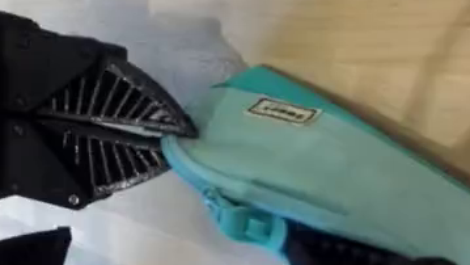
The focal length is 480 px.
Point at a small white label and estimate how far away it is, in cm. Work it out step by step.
Location: (279, 112)
Edges: (253, 104), (314, 117)
Size in the image = sqrt((314 - 253)^2 + (117 - 104)^2) = 62 px
True size ≈ 3.2 cm
Depth = focal length * true size / size in the image = 480 * 3.2 / 62 = 24.8 cm
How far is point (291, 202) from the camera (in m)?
0.204
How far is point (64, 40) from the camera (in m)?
0.234
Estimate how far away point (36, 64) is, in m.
0.240
